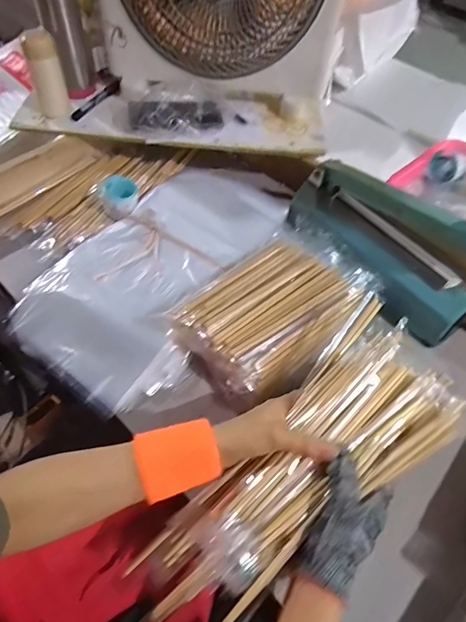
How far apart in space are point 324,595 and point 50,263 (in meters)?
0.523

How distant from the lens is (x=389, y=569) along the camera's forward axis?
1.362 ft

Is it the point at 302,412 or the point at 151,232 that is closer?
the point at 302,412

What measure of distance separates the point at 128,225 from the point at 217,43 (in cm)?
38.5

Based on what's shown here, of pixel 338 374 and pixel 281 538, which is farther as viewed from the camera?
pixel 338 374

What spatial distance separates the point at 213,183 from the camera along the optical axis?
68.3 cm

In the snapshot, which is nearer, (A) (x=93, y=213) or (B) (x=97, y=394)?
(B) (x=97, y=394)

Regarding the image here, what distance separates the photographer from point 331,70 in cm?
122.0

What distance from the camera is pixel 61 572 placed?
1.348 ft

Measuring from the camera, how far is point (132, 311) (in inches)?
20.56

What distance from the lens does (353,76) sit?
1251 mm

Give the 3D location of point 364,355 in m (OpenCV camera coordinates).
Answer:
(0.138, 0.047, 0.421)

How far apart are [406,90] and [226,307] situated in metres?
1.338

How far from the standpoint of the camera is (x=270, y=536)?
1.154ft

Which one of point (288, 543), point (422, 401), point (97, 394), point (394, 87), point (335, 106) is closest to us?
point (288, 543)

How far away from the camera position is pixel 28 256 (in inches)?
23.40

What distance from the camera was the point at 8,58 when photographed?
1012 mm

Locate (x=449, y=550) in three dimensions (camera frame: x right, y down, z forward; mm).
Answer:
(225, 249, 423)

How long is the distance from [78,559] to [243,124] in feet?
2.276

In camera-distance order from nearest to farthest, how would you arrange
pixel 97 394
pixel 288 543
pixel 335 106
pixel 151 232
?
pixel 288 543
pixel 97 394
pixel 151 232
pixel 335 106

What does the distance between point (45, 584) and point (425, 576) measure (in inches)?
15.29

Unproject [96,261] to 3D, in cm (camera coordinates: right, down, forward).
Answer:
(-19.7, -7.1, 55.5)

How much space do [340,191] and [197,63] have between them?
1.233ft
